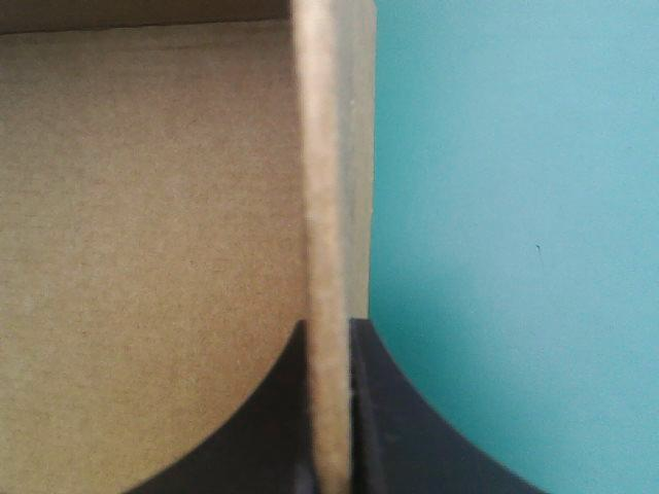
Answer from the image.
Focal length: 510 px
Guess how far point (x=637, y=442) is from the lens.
283 millimeters
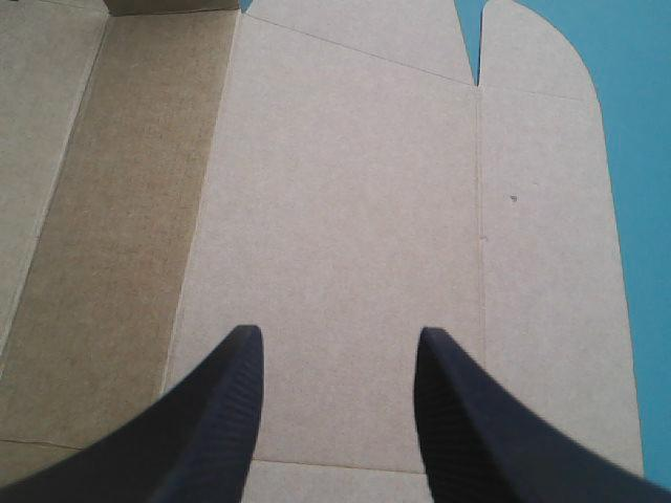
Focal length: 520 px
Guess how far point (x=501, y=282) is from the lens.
341 millimeters
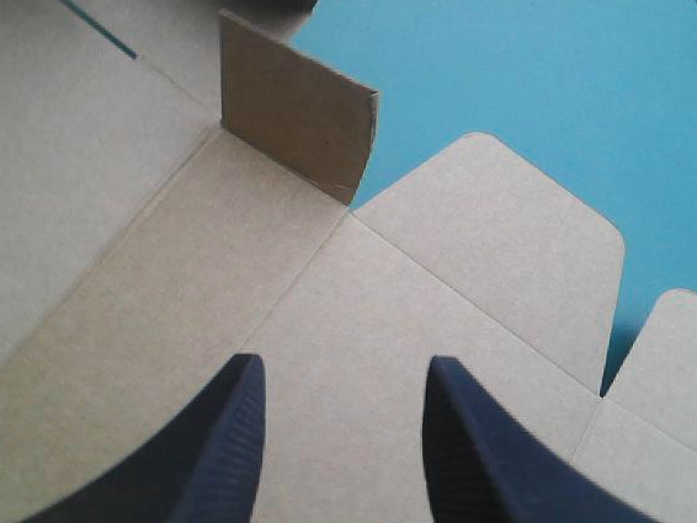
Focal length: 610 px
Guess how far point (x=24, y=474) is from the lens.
308 millimeters
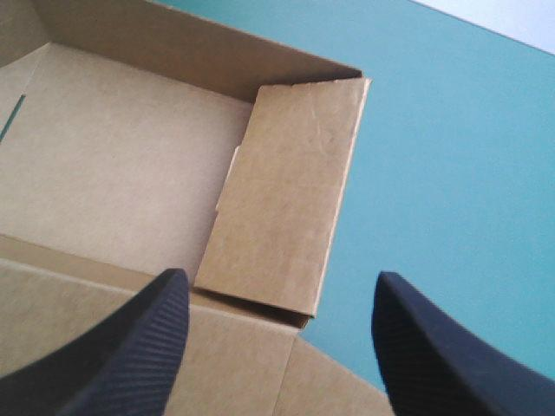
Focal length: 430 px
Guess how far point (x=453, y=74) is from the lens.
475 millimeters
